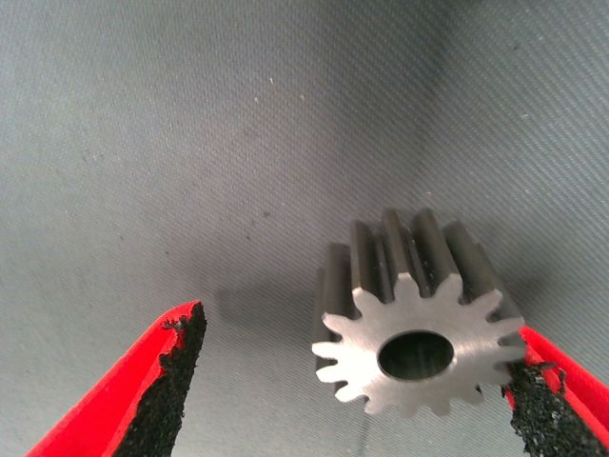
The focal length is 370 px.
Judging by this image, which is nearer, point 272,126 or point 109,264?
point 272,126

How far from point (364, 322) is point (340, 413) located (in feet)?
0.25

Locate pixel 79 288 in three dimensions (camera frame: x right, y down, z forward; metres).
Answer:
(-0.066, 0.015, 0.105)

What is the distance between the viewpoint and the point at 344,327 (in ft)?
0.23

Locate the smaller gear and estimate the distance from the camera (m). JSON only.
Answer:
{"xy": [413, 327], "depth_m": 0.070}

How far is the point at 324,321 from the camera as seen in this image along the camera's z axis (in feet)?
0.23

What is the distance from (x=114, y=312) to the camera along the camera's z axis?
109 mm

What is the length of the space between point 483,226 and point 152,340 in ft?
0.26

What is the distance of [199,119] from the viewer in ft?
0.25

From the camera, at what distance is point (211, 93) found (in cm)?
7.4

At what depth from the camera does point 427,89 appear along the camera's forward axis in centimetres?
7.2

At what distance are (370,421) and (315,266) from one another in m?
0.07

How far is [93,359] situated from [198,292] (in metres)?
0.05

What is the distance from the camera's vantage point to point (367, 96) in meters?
0.07

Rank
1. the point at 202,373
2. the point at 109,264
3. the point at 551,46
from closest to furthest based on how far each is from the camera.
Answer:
the point at 551,46 → the point at 109,264 → the point at 202,373

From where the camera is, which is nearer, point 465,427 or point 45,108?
point 45,108

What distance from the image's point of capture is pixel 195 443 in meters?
0.15

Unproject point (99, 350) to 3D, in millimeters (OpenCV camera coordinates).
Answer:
(-69, 38, 119)
